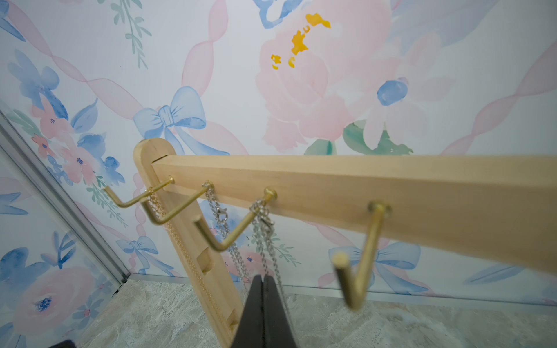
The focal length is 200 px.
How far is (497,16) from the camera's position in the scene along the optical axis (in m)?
0.184

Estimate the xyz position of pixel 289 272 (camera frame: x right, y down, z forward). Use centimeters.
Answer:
(4.9, 19.8, 42.0)

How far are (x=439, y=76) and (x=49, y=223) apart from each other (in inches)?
31.43

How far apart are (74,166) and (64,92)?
16.3cm

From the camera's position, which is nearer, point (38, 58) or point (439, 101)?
point (439, 101)

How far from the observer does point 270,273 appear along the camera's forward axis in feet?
1.456

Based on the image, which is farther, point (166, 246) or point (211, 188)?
point (166, 246)

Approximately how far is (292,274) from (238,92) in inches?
13.95

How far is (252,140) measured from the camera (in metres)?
0.305

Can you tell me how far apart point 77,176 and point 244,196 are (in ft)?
1.812

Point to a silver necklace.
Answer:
(263, 210)

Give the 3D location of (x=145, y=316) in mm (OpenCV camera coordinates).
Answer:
(-280, 308, 452)

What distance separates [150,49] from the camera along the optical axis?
0.277m

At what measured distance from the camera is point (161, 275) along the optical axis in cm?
56.3

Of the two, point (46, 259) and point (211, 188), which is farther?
point (46, 259)

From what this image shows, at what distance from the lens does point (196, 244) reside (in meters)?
0.175

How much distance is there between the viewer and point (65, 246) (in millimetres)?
500

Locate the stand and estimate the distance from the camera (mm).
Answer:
[361, 195], 61 mm

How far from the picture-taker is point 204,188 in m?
0.105
